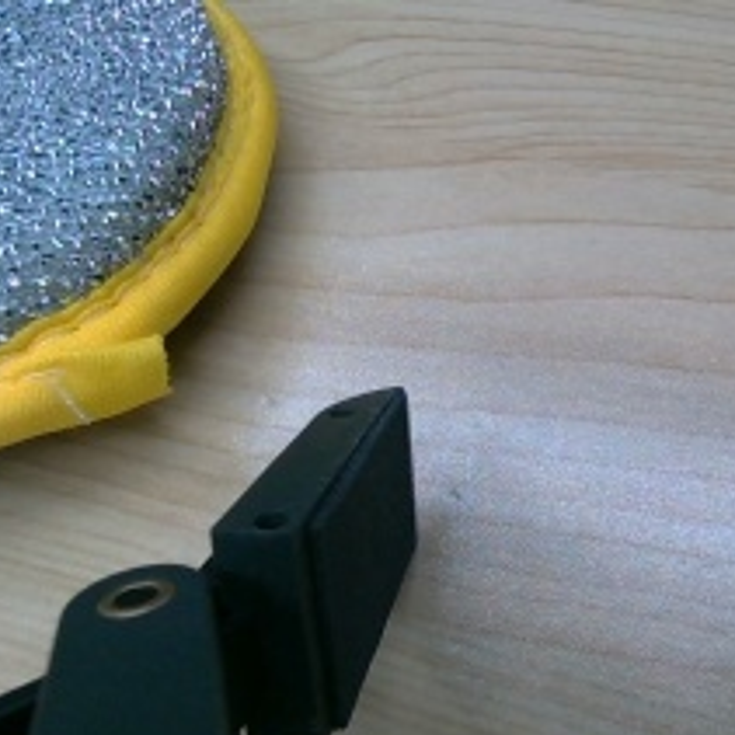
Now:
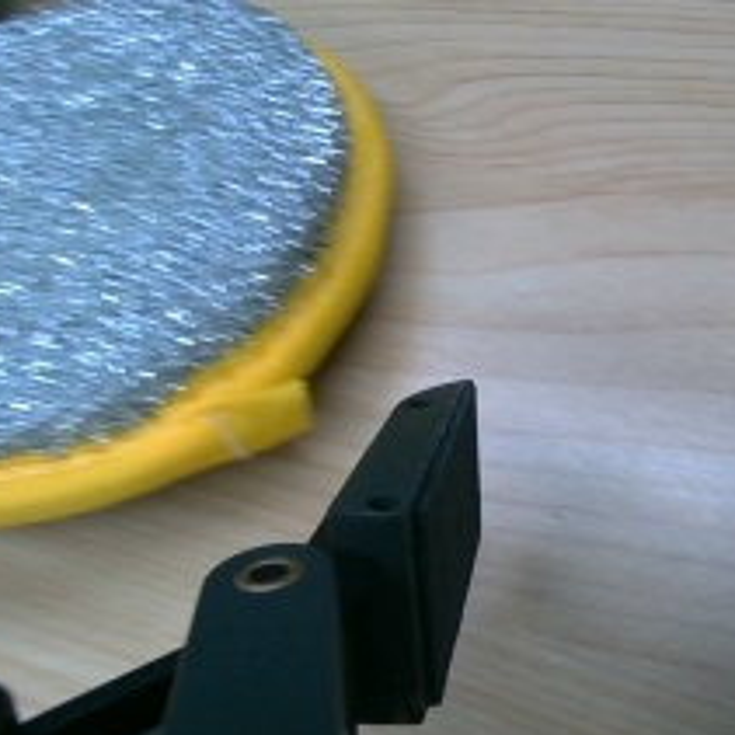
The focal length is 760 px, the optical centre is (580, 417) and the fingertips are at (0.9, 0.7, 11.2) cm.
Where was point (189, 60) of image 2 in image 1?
out of view
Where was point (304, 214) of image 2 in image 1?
[169, 148]
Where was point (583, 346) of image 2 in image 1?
[486, 314]
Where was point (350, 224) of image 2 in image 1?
[224, 169]
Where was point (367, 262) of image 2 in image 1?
[243, 214]
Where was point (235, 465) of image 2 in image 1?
[74, 434]
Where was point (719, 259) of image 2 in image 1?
[633, 229]
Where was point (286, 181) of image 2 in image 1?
[149, 111]
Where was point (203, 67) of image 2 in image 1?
out of view
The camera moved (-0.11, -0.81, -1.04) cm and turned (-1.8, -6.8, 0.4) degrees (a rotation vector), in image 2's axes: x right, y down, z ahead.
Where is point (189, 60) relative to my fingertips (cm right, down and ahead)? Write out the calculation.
In image 1: out of view, so can't triangulate
Depth ~ 14.0 cm
Right of the camera = (x - centre x) * depth / focal length = (189 - 580) * 14.0 / 760 = -7.2 cm
Down from the camera = (y - centre y) * depth / focal length = (60 - 417) * 14.0 / 760 = -6.6 cm
Offset = (right, down, depth) - fingertips = (-7.2, -6.6, 14.0) - (0.9, 0.7, 11.2) = (-8.1, -7.3, 2.8) cm
Between the fingers? no
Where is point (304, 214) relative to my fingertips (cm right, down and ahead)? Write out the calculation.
In image 1: (169, 148)
Lens distortion: small
Without the rotation = (169, 148) rotated by (1.8, 6.8, -0.4) degrees = (273, 139)
Parallax in y = 139 - 214 = -75 px
Pixels from centre = 139 - 417 = -278 px
Depth = (focal length * move down - pixels from centre * move ahead) / parallax = (760 * (-0.81) - (-278) * (-1.04)) / (-75) = (-615.6 - 289.12) / (-75) = -904.72 / (-75) = 12.1 cm
Right of the camera = (x - centre x) * depth / focal length = (304 - 580) * 12.1 / 760 = -4.4 cm
Down from the camera = (y - centre y) * depth / focal length = (214 - 417) * 12.1 / 760 = -3.2 cm
Offset = (right, down, depth) - fingertips = (-4.4, -3.2, 12.1) - (0.9, 0.7, 11.2) = (-5.3, -3.9, 0.9) cm
Between the fingers? no
